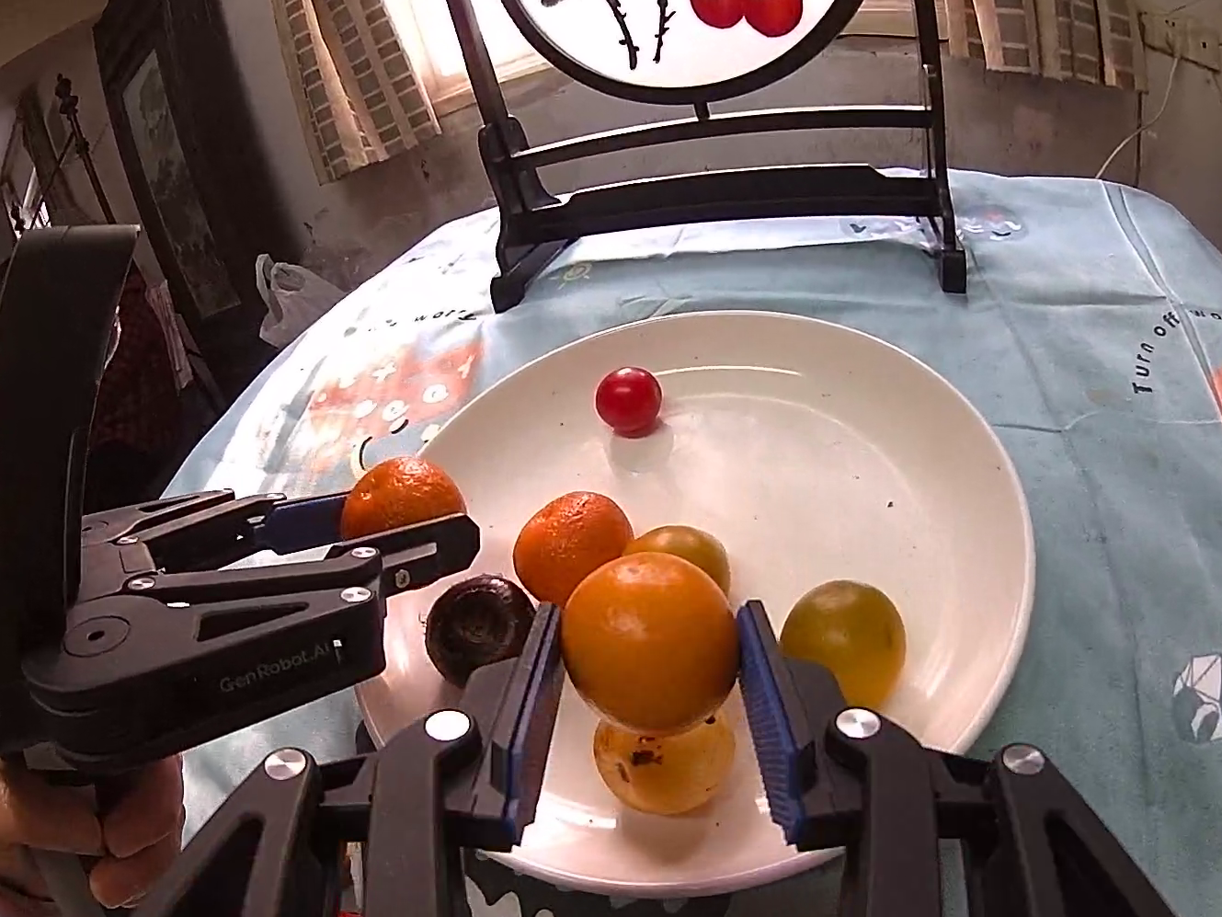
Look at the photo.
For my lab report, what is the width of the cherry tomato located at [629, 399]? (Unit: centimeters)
3.2 cm
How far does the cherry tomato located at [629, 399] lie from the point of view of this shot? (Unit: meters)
0.258 m
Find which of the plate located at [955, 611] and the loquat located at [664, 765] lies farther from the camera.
the plate
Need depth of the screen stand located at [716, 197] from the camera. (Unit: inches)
15.6 in
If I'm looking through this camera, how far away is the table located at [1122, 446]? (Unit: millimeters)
191 mm
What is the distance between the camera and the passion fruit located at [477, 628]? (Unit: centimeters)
18.5 cm
